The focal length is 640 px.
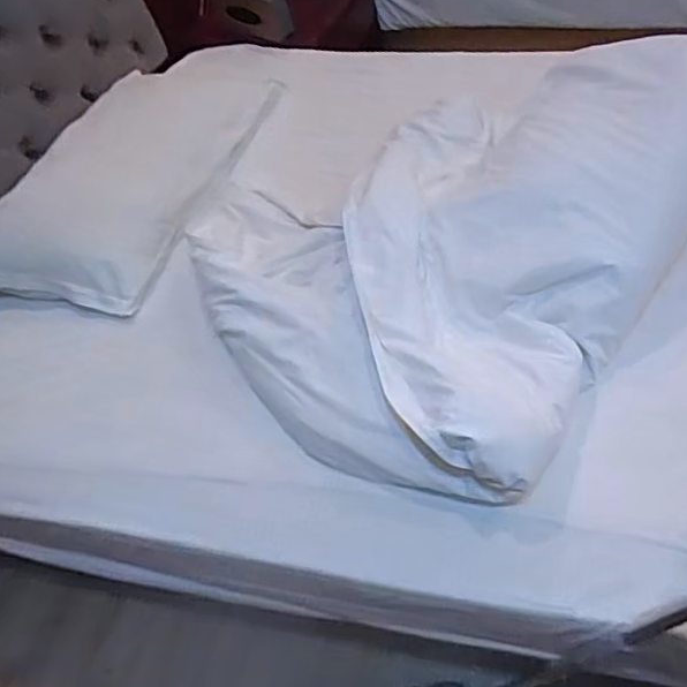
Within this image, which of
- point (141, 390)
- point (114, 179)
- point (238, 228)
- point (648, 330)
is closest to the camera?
point (648, 330)

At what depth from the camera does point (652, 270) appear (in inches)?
41.11

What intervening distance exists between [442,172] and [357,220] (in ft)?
1.146

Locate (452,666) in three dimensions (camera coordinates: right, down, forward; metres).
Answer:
(0.230, 0.628, 1.349)

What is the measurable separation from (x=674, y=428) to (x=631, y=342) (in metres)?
0.158

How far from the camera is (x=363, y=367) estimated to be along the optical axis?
3.420 feet

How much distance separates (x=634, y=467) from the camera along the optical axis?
0.894 metres

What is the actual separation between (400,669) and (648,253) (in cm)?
94.3

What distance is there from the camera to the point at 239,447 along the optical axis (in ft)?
3.809

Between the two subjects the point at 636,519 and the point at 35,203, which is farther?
the point at 35,203

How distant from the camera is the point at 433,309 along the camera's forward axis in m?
1.085

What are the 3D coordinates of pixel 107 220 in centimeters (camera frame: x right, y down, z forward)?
(-52.5, -29.6, 159.2)

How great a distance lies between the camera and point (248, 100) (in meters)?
1.816

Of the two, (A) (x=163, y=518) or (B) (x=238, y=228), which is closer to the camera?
(A) (x=163, y=518)

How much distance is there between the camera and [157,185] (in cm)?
166.1

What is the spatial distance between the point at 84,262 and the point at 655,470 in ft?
3.741

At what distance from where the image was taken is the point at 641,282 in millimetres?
1012

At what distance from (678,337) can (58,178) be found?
141.7cm

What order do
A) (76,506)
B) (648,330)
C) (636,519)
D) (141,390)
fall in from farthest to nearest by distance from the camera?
(141,390), (76,506), (648,330), (636,519)

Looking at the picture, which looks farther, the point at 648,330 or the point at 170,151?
the point at 170,151

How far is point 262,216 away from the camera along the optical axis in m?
1.485

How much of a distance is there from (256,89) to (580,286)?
1245 mm

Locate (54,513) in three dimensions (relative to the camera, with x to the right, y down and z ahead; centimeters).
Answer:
(-43.5, 25.4, 117.7)
